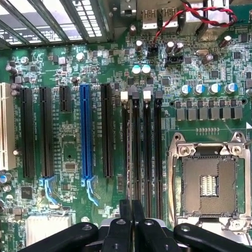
point-to-point distance the bare CPU socket at (209,184)–the point at (146,52) - 14.1 cm
measured depth of the point at (204,238) - 8.8 cm
the bare CPU socket at (209,184) distance from viewpoint - 20.1 cm
the point at (197,234) distance from the point at (51,140) - 16.1 cm
the point at (40,212) → the point at (204,238) length - 17.7 cm
the point at (51,140) depth estimate - 20.6 cm
the point at (197,234) observed depth - 9.0 cm
